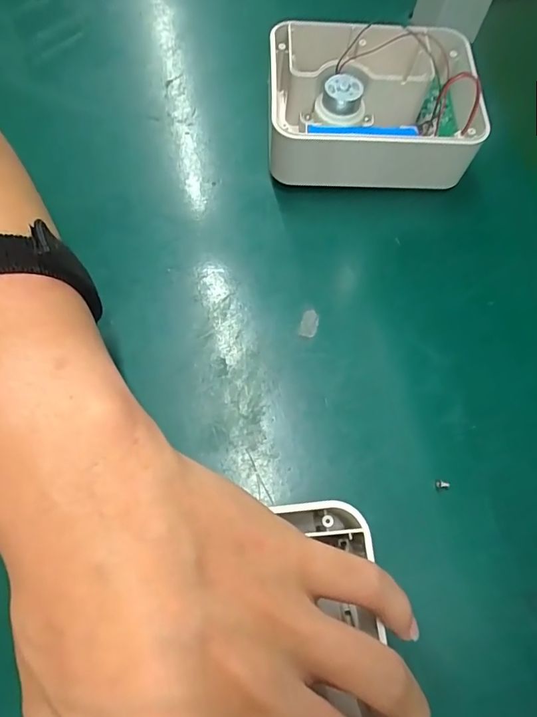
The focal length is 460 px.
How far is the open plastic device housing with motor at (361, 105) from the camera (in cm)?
29.2
